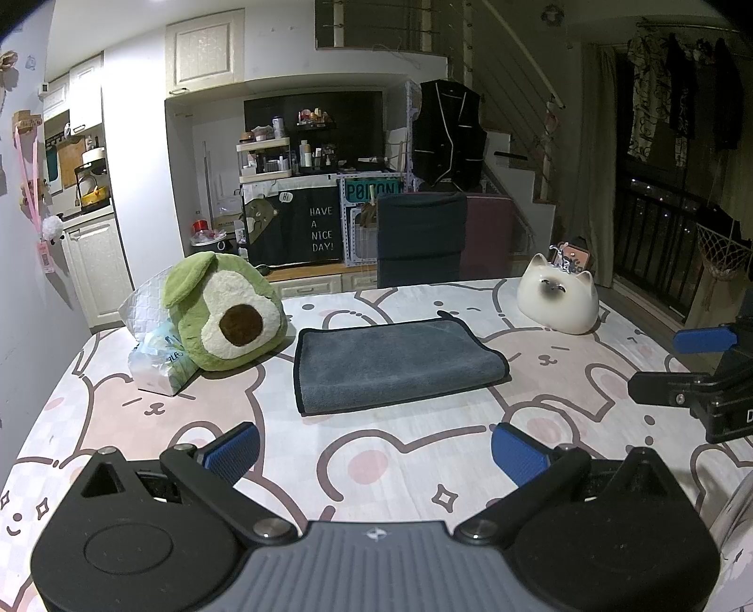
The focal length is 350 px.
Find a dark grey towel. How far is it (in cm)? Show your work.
Pixel: (354, 368)
Edge pixels: (294, 374), (490, 348)
Size in the image = √((490 - 294)² + (374 - 348)²) = 198 px
Real size ≈ 30.3 cm
Distance from the camera = focal length · real size / size in the image = 350 · 30.3 / 198 = 53.6 cm
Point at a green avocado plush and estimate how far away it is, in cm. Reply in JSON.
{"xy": [228, 315], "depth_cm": 49.3}
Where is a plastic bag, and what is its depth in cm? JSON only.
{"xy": [160, 366], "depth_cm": 44.3}
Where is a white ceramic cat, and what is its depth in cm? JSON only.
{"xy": [560, 300], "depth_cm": 58.3}
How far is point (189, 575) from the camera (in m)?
0.042
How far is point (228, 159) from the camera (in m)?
2.069
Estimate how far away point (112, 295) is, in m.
1.943
